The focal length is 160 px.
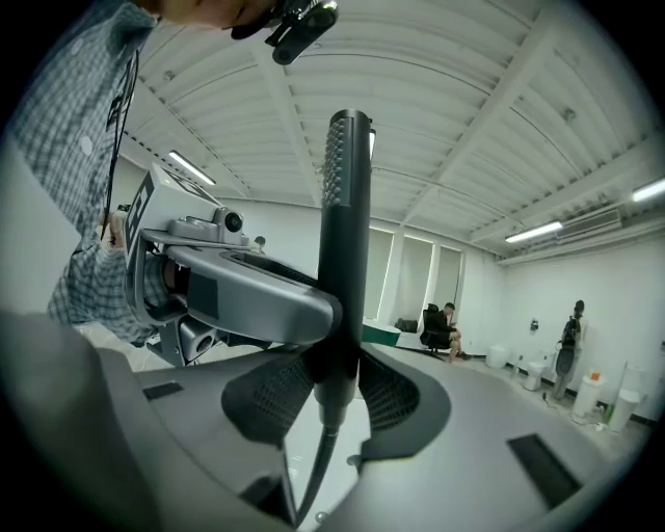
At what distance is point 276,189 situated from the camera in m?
3.357

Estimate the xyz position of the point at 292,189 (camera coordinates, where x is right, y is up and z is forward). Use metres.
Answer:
(-0.987, 1.705, 3.263)

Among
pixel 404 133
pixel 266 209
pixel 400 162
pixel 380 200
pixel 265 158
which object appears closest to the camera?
pixel 404 133

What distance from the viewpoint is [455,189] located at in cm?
202.2

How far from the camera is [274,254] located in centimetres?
363.6

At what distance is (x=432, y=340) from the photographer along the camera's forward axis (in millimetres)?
2669

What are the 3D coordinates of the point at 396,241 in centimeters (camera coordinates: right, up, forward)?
(143.8, 56.2, 358.0)

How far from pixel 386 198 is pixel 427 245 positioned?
64.26 inches

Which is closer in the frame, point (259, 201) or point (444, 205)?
point (444, 205)

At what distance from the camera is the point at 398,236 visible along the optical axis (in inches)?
141.41

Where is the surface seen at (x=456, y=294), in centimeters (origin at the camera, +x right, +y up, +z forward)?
(299.7, -73.5, 330.2)

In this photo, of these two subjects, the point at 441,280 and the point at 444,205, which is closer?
the point at 444,205

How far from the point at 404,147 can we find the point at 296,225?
2.828 meters

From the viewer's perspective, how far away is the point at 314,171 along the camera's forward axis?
8.231 ft

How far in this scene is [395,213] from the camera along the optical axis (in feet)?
10.946

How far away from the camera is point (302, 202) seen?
352.6cm

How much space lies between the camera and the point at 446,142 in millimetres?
1337

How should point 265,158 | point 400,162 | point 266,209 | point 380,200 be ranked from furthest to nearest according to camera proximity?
point 266,209 → point 380,200 → point 265,158 → point 400,162

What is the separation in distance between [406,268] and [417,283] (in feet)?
1.398

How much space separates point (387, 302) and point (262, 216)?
377.9 centimetres

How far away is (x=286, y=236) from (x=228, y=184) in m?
2.050

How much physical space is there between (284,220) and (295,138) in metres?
2.256

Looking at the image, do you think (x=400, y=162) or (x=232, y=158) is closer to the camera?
(x=400, y=162)
